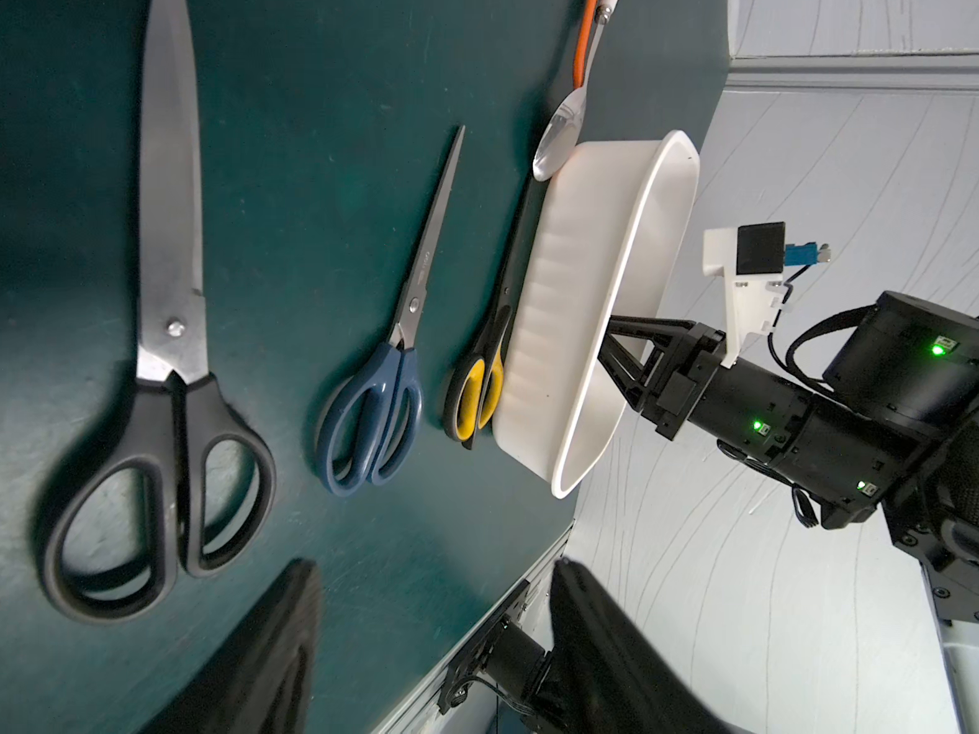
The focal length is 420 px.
Find the gripper displacement, left-right and up-down in the camera view, that aligns it with the spoon.

2.9 inches right, 3.3 inches up

left shift needed to align gripper with the blue scissors at column 383, row 388? True or false?

true

How far away is the yellow-and-black scissors at column 478, row 375 from the hand's fingertips?

6.8 inches

Along the approach vector, what's the offset from the TCP to the spoon?

8.3 inches

